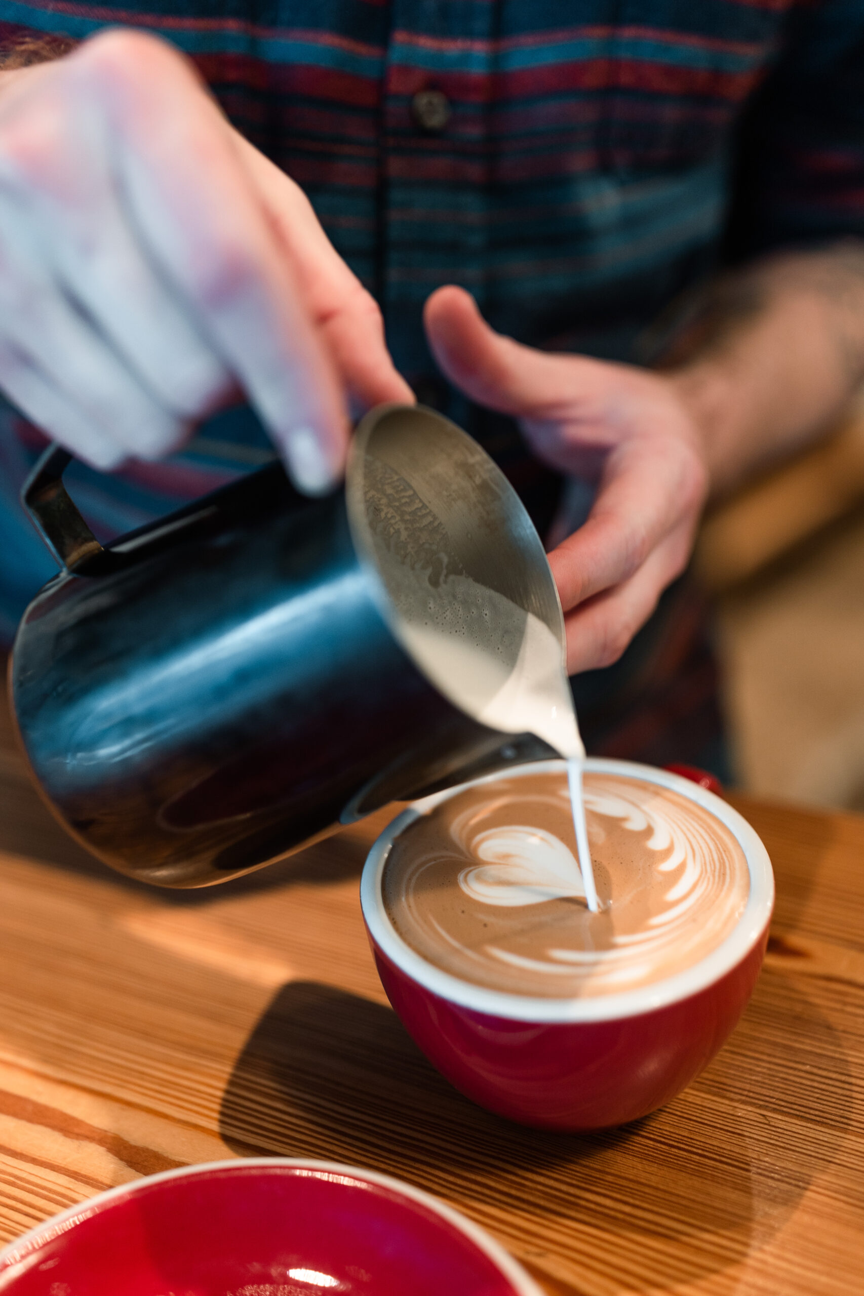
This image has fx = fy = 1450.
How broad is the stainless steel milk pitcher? 107 millimeters.
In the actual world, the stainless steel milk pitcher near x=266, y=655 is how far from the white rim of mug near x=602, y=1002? 112 millimeters.
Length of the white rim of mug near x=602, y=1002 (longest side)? 97 millimeters.
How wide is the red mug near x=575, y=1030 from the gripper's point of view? 88 millimeters.
